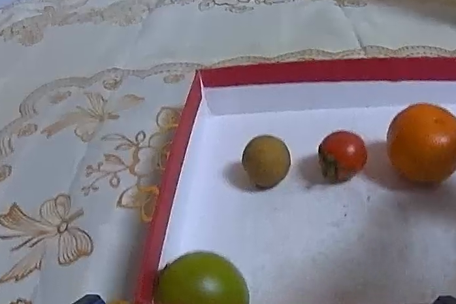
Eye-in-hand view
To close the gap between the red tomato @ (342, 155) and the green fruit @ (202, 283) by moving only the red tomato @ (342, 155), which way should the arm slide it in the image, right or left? Left
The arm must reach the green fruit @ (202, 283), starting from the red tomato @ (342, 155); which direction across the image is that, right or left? Left
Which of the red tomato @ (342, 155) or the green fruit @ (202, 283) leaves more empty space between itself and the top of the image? The green fruit
